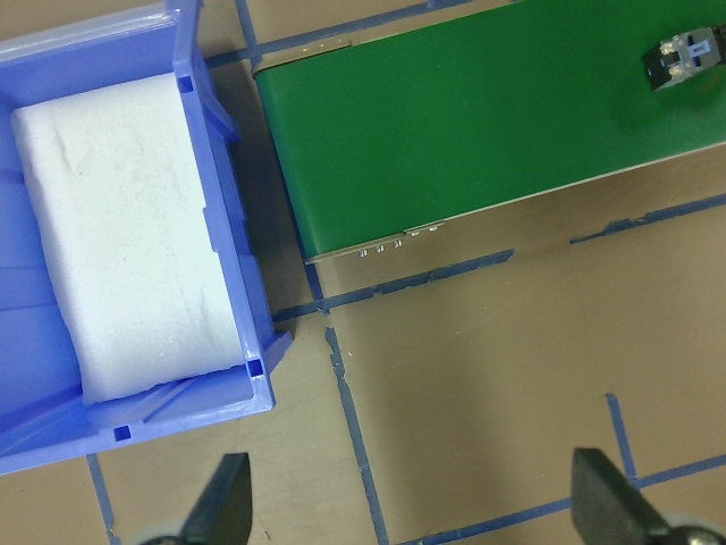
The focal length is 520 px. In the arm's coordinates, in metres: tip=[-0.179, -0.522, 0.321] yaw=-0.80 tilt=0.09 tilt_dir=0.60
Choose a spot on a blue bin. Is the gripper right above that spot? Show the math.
Blue bin: at (47, 425)
Where the gripper would land: (374, 330)
Offset right in the picture ≈ -0.255 m
Offset up in the picture ≈ -0.059 m
Picture right, in the arm's axes = (cos(yaw), sin(yaw)) = (cos(-0.80), sin(-0.80)) = (0.697, -0.717)
Picture up, in the arm's axes = (-sin(yaw), cos(yaw)) = (0.717, 0.697)
Move = offset right × picture right + offset up × picture up = -0.255 × (0.697, -0.717) + (-0.059) × (0.717, 0.697) = (-0.220, 0.142) m
Target = tip + move = (-0.179, -0.522) + (-0.220, 0.142) = (-0.399, -0.380) m
Distance to move = √((-0.220)² + 0.142²) = 0.262 m
Lined up (within 0.02 m)? 0.262 ≥ 0.02, so no
